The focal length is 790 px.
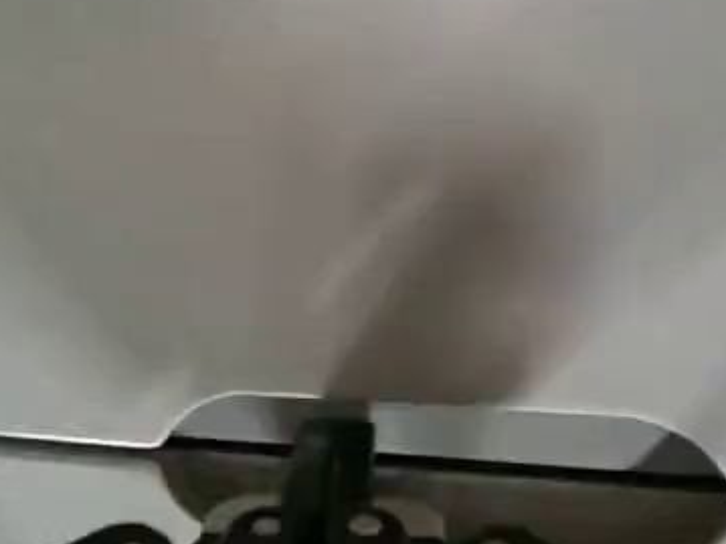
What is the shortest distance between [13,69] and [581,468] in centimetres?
14.5

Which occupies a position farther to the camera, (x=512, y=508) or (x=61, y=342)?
(x=61, y=342)

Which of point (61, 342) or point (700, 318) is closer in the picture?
point (700, 318)

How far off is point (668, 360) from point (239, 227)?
84mm

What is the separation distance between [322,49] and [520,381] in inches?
2.93

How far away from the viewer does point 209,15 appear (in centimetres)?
16.0

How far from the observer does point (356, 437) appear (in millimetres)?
144

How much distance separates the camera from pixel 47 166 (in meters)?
0.171

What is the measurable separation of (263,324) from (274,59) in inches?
2.09

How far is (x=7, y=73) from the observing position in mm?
173

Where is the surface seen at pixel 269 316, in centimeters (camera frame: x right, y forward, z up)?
(-1.8, 15.7, -0.8)

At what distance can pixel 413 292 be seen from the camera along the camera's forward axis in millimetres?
149

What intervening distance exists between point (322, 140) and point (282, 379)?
4.7cm

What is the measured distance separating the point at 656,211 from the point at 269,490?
0.300 ft

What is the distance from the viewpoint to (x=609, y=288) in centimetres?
13.9

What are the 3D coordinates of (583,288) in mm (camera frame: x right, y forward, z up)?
(39, 140, -3)

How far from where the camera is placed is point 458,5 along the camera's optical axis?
0.146 metres

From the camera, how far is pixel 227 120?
0.522 feet

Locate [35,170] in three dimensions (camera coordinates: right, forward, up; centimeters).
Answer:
(-7.2, 17.1, 2.2)

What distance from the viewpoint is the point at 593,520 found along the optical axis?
0.472 feet
